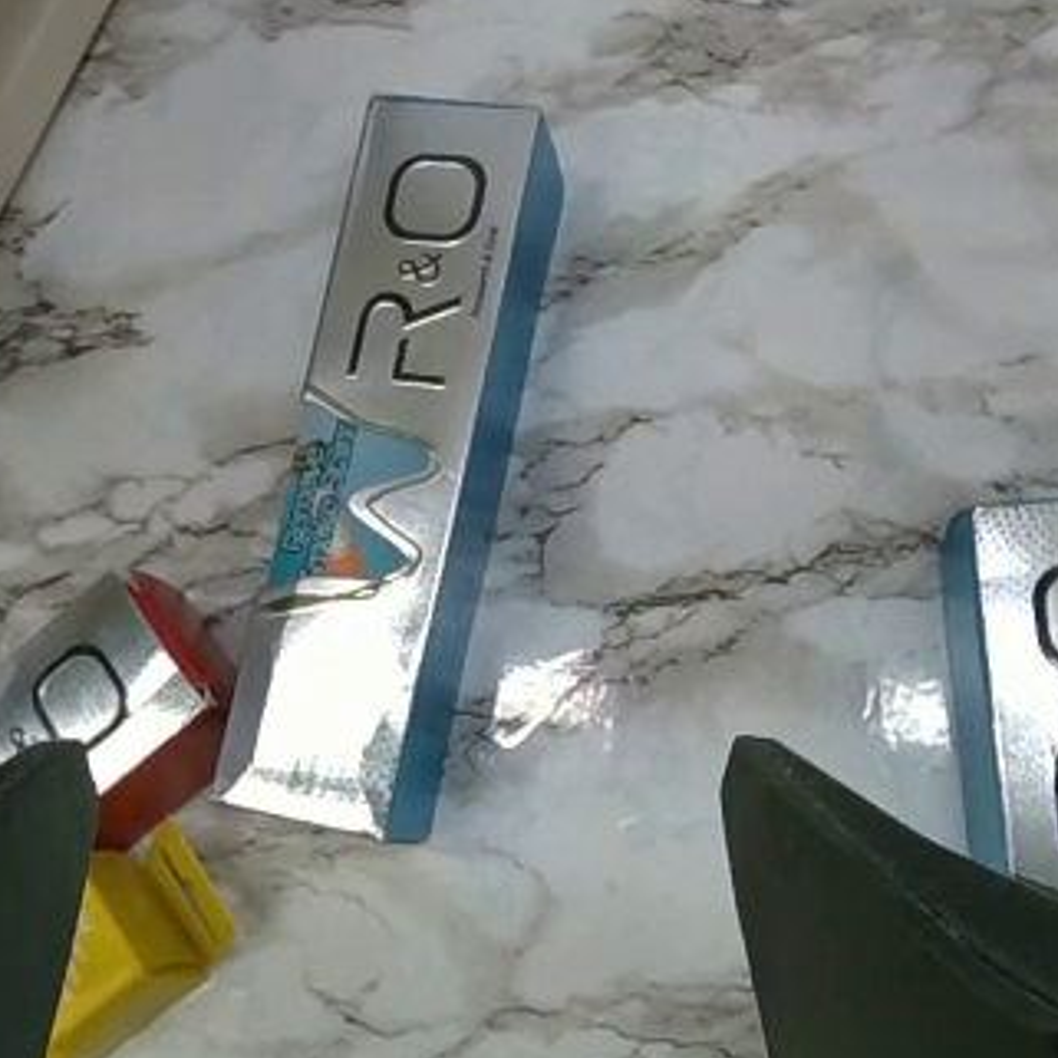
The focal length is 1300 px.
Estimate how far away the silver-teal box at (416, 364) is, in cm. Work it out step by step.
Physical size: about 18.3 cm
Edges: (319, 821), (473, 102)
Apparent size = sqrt((473 - 319)^2 + (821 - 102)^2) = 735 px
Distance from the camera = focal length * physical size / apparent size = 1300 * 18.3 / 735 = 32.4 cm
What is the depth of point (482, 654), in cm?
34.3
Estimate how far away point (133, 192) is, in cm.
39.7
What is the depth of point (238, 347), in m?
0.378
